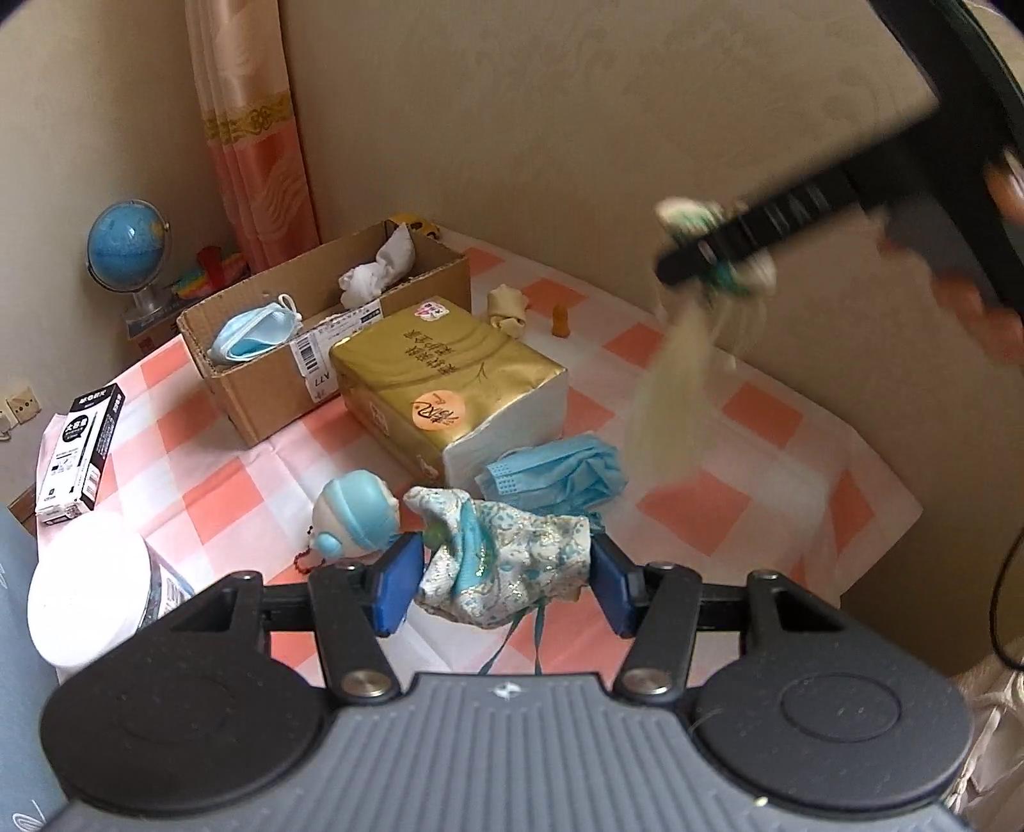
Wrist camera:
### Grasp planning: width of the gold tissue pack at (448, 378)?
Maybe 109 mm.

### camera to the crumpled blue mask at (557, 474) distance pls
Close to 263 mm.

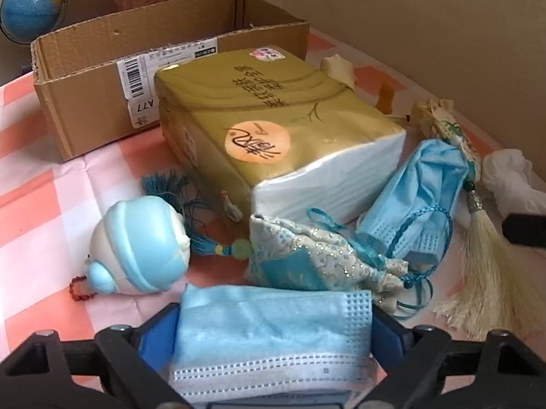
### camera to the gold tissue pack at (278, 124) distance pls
Close to 160 mm.

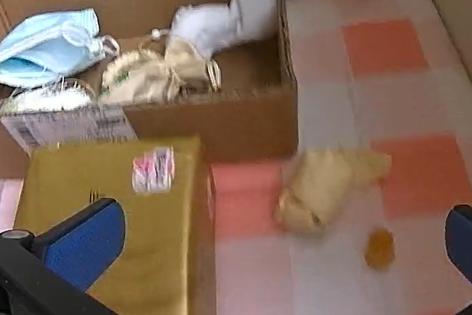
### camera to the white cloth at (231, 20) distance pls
Close to 333 mm.

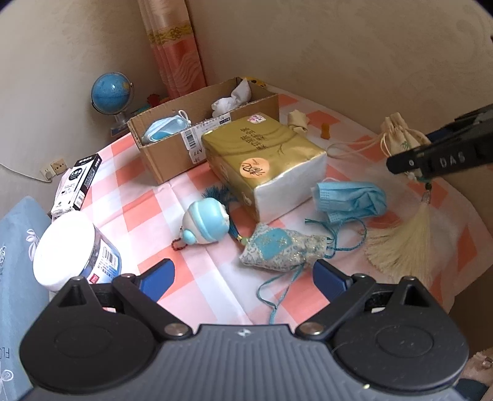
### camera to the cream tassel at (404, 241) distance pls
Close to 201 mm.

